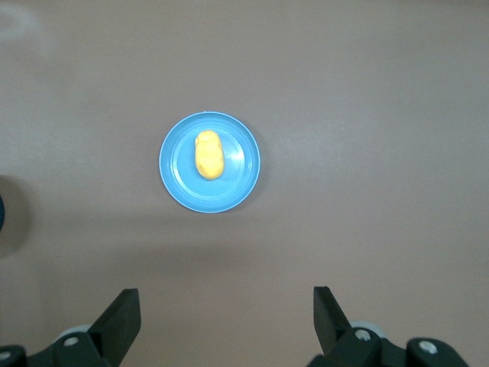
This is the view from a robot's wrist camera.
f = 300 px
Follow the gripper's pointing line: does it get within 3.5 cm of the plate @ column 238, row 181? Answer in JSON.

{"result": true}

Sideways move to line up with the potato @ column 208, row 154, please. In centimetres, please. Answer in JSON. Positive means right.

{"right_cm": -5.5}

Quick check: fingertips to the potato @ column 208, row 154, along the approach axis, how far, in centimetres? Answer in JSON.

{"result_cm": 39.8}

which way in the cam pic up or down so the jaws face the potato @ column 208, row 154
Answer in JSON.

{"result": "up"}

